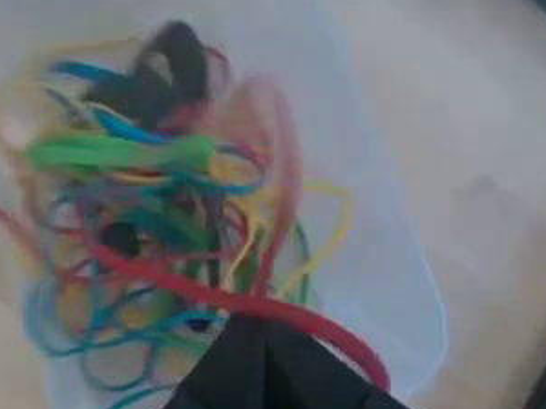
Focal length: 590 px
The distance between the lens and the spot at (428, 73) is 0.330 m.
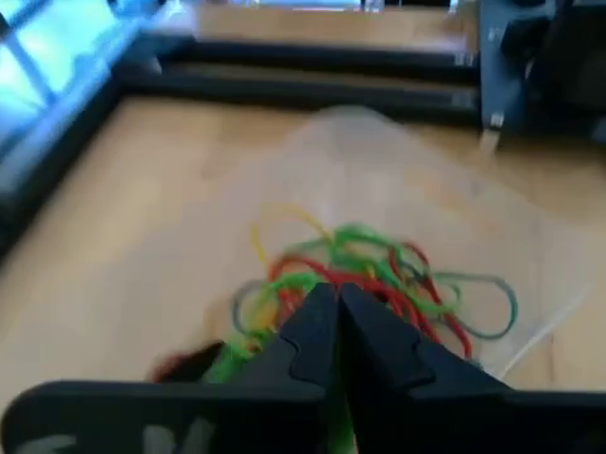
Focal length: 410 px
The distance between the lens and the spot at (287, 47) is 0.369 m.
